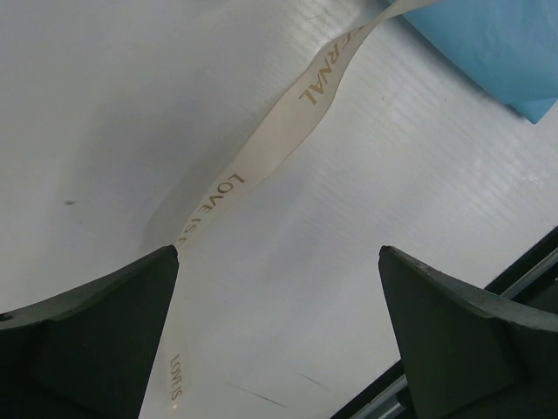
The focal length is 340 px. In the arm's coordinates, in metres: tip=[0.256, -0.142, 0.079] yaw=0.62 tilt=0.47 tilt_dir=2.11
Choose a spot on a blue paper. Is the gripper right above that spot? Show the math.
Blue paper: pixel (502, 41)
Spot straight below the gripper: (273, 199)
Gap right in the picture ~ 0.104 m
Gap up in the picture ~ 0.085 m
Picture right, in the arm's axes = (cos(yaw), sin(yaw)) = (cos(0.62), sin(0.62)) = (0.814, 0.581)
Picture up, in the arm's axes = (-sin(yaw), cos(yaw)) = (-0.581, 0.814)
Move = gap right * picture right + gap up * picture up = 0.104 * (0.814, 0.581) + 0.085 * (-0.581, 0.814) = (0.035, 0.130) m
Goal = tip + move = (0.256, -0.142) + (0.035, 0.130) = (0.291, -0.012) m
Length of the move = sqrt(0.035**2 + 0.130**2) = 0.135 m
Lined up (within 0.02 m)? 0.135 >= 0.02, so no
